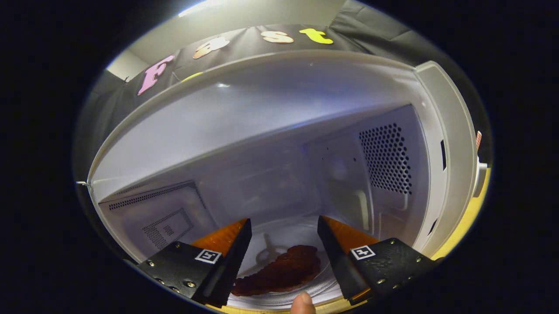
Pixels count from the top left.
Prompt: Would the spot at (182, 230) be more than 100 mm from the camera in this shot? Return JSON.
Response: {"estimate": true}

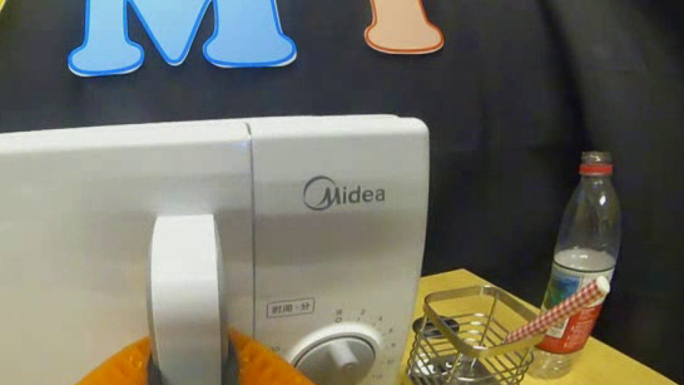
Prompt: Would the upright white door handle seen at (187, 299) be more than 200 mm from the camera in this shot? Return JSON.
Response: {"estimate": false}

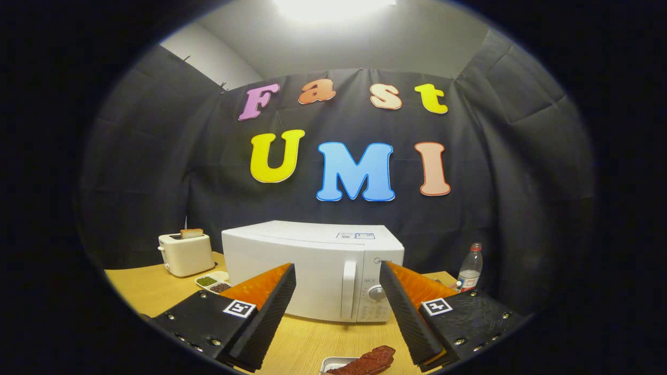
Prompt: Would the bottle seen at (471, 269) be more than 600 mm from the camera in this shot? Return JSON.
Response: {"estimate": false}

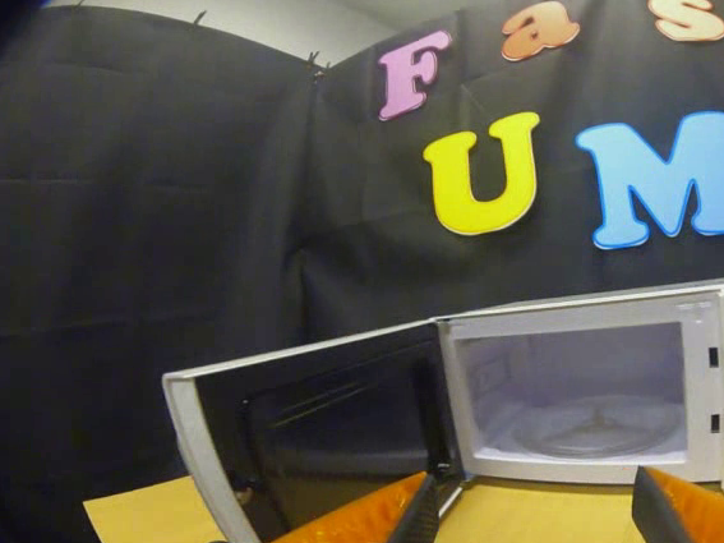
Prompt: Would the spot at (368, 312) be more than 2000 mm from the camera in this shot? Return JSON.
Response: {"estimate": false}

